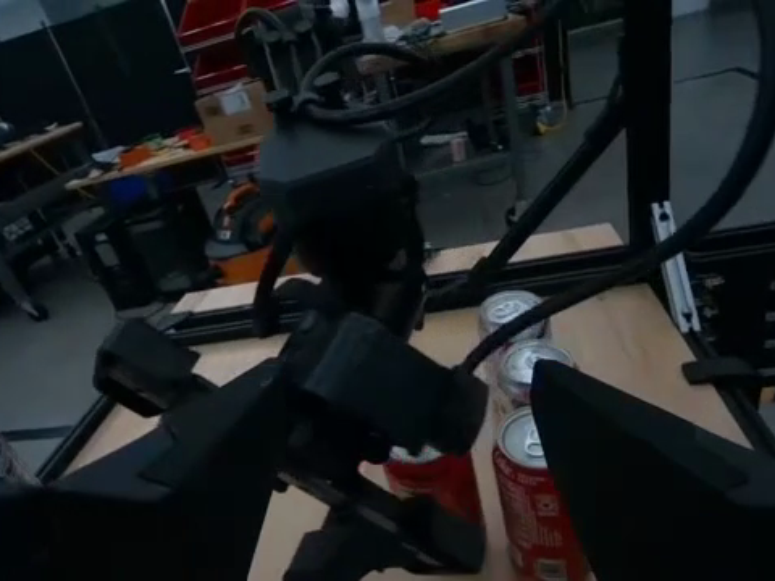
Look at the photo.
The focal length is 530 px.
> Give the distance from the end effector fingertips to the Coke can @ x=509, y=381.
Around 30.3 cm
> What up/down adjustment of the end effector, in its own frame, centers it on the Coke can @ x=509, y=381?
Down by 14.0 cm
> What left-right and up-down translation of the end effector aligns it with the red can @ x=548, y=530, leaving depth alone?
Right by 10.7 cm / down by 20.3 cm
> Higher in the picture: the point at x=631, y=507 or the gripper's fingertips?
The gripper's fingertips
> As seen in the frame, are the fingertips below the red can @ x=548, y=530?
No
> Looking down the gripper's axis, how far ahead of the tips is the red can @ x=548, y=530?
Around 16.9 cm
